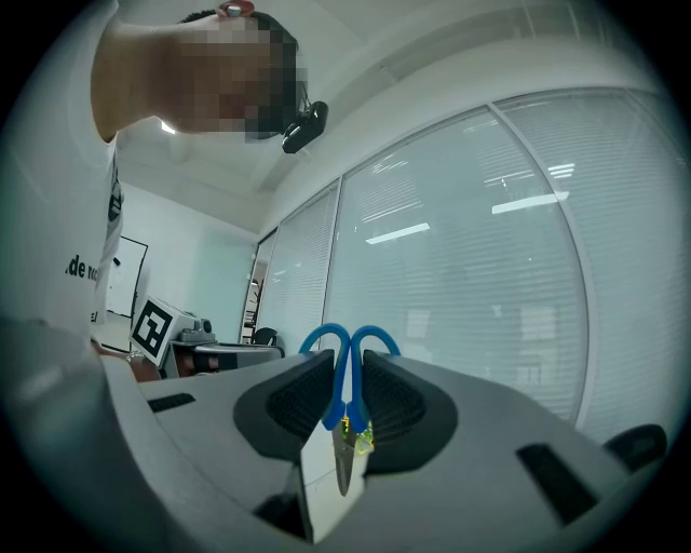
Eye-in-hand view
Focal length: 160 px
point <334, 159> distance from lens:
49.7 inches
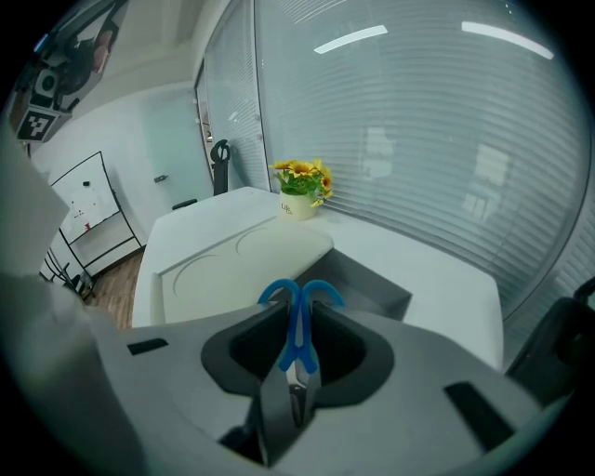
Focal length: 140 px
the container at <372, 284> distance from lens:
6.9 inches
